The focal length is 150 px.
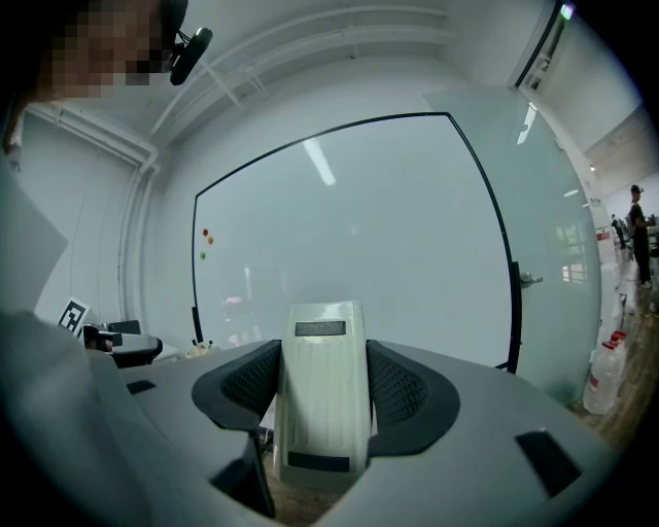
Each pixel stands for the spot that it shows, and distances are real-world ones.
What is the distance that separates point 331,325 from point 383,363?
3.6 cm

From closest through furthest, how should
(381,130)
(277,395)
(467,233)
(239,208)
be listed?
1. (277,395)
2. (467,233)
3. (381,130)
4. (239,208)

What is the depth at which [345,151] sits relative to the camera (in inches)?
17.59

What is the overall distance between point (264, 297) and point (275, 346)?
1.454ft

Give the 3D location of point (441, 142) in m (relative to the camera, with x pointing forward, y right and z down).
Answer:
(0.366, 0.373, -0.405)

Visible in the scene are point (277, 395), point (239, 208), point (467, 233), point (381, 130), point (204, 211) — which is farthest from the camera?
point (204, 211)

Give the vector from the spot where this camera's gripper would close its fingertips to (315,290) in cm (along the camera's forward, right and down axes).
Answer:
(33.4, -2.8, 2.0)

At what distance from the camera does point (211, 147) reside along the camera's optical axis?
3.727 ft

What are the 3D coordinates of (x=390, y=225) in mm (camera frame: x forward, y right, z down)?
(399, 170, -107)

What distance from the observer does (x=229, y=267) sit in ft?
1.756

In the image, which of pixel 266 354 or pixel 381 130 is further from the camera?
pixel 381 130

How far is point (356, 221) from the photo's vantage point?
1.391ft

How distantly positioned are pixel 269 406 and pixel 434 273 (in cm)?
43.1

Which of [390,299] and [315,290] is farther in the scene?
[315,290]

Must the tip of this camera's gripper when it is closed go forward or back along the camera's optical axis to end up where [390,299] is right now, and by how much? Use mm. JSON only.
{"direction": "forward", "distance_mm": 279}

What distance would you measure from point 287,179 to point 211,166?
1.266 m

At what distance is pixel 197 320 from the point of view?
1.898ft

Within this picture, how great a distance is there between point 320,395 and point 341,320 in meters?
0.044

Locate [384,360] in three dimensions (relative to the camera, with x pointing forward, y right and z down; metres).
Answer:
(0.069, 0.029, 0.048)

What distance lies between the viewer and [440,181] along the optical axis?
14.44 inches

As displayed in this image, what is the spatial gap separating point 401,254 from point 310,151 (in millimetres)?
463

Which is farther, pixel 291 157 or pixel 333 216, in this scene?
pixel 291 157

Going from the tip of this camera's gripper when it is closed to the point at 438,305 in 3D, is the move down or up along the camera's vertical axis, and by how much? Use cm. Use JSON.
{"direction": "down", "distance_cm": 5.2}

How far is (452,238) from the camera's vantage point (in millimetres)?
352

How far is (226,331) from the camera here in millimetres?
526

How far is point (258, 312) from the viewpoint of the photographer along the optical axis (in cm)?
48.6

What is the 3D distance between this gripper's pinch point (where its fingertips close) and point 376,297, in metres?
0.321
